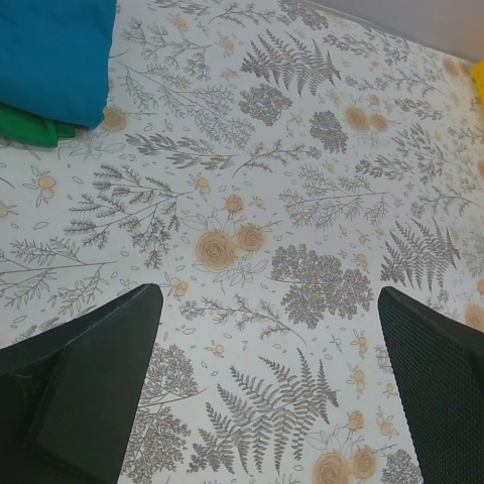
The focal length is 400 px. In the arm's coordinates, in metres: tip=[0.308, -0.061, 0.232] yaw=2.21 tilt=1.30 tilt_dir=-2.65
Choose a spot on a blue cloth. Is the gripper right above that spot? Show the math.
Blue cloth: at (30, 54)
Spot straight below the gripper: (148, 353)
Offset right in the image: about -0.129 m
Offset up in the image: about 0.215 m
Image right, in the arm's axes = (cos(yaw), sin(yaw)) = (cos(2.21), sin(2.21)) = (-0.597, 0.803)
Image up, in the arm's axes = (-sin(yaw), cos(yaw)) = (-0.803, -0.597)
Move = offset right * image right + offset up * image up = -0.129 * (-0.597, 0.803) + 0.215 * (-0.803, -0.597) = (-0.096, -0.232) m
Goal = tip + move = (0.308, -0.061) + (-0.096, -0.232) = (0.212, -0.293) m
Length of the move = sqrt((-0.096)^2 + (-0.232)^2) = 0.251 m
Lined up (within 0.02 m)? 0.251 >= 0.02, so no
